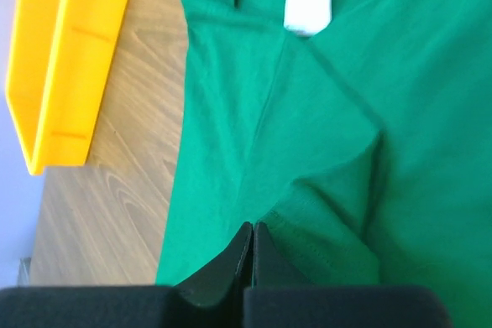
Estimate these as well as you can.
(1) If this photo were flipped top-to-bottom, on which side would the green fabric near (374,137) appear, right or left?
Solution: right
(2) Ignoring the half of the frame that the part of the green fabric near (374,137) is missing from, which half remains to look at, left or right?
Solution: right
